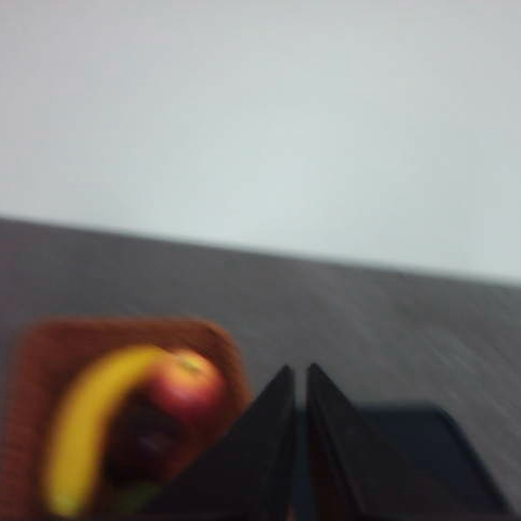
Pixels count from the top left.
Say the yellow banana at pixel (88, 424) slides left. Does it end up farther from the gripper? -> Yes.
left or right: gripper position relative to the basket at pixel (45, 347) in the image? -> Right.
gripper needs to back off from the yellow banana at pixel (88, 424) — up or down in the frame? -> Up.
